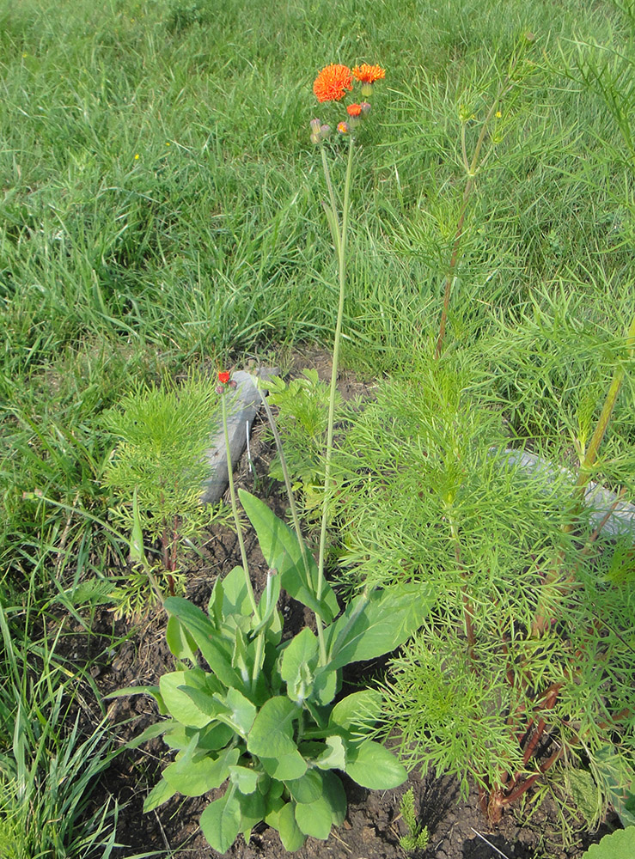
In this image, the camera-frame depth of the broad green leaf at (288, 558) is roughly 0.906 metres.
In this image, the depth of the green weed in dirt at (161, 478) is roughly 0.998 metres.
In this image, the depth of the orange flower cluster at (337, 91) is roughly 0.848 metres.
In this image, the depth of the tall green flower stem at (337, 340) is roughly 0.779 metres.
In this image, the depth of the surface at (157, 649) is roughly 1.008 metres.
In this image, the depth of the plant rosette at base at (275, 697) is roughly 0.845 metres.
